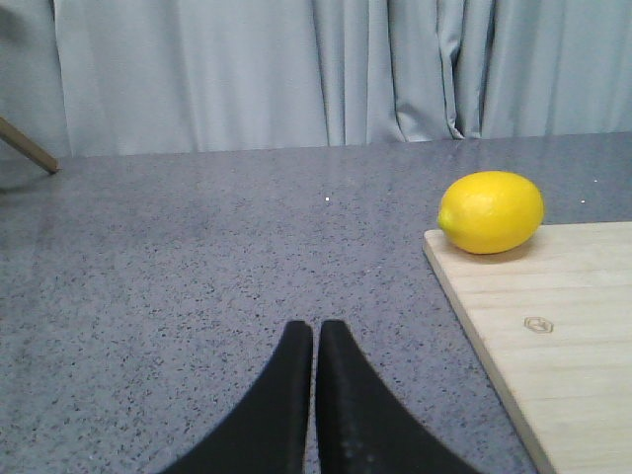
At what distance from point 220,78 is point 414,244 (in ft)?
1.338

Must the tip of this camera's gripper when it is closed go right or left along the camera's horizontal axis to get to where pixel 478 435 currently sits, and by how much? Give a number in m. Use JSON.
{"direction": "right", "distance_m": 0.086}

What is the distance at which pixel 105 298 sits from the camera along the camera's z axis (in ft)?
1.278

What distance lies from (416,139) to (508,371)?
51.8 centimetres

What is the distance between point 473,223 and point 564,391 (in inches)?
5.34

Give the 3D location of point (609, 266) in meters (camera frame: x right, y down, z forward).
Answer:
(0.224, 0.037, 0.375)

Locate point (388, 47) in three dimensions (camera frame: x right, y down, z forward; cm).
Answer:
(10.0, -23.6, 68.2)

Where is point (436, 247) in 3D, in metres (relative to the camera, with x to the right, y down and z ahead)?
(0.101, 0.025, 0.408)

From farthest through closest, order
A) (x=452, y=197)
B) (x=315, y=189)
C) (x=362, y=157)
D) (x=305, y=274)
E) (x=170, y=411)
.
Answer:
(x=362, y=157), (x=315, y=189), (x=305, y=274), (x=452, y=197), (x=170, y=411)

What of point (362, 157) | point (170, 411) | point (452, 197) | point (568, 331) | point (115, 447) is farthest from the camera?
point (362, 157)

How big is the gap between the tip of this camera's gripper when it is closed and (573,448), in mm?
182

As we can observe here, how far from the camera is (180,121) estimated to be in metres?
0.719

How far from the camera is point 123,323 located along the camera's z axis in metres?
0.360

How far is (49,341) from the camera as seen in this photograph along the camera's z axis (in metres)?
0.345

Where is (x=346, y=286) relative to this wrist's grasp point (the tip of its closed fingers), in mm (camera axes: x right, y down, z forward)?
(24, 23, 276)

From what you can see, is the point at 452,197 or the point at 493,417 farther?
the point at 452,197

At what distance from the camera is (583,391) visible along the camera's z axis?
0.262 m

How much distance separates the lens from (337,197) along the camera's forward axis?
56.0cm

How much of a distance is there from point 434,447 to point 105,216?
0.527m

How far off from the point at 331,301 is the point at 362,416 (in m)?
0.302

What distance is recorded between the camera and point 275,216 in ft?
1.702

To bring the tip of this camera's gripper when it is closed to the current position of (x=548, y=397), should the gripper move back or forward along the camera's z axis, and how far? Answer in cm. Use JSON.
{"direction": "forward", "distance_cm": 14.3}

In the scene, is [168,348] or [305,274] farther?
[305,274]

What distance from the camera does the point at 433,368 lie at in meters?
0.306

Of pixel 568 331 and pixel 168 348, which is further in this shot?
pixel 168 348

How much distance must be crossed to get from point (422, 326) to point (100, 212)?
0.379 meters

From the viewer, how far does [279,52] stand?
26.68 inches
